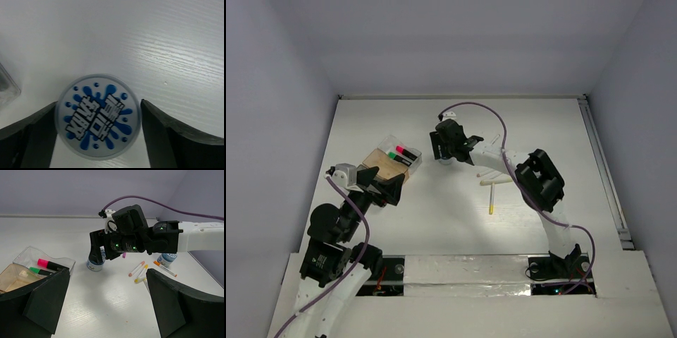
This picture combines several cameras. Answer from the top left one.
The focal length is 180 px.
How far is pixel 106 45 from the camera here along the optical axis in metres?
0.20

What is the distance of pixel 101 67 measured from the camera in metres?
0.20

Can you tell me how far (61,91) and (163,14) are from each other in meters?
0.14

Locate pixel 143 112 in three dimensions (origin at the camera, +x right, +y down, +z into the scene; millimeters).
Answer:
(24, 22, 140)

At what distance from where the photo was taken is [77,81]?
0.421 ft

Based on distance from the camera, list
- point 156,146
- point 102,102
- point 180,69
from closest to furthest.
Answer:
point 156,146, point 102,102, point 180,69

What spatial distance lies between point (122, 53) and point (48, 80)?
0.289 ft

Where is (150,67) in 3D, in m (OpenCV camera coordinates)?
(0.042, -0.018, 0.196)

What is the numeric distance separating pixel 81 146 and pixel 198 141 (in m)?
0.09

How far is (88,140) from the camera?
13.0cm

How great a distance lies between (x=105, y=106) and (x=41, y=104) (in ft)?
0.34

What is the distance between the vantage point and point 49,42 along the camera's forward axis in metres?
0.20

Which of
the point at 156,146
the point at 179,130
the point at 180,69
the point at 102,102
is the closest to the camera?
the point at 179,130

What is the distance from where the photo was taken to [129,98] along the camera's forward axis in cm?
12.8

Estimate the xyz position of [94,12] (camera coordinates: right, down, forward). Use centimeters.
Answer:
(-1.9, -7.9, 19.5)

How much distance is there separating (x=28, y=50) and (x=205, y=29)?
0.20 m

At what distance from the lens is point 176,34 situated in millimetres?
194

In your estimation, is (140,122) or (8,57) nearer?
(140,122)

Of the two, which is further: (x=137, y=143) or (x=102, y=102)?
(x=137, y=143)

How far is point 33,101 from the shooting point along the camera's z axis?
0.20 meters

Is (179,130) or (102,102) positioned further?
(102,102)

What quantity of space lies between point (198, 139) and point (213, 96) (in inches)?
5.82

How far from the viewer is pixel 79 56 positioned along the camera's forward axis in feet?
0.65
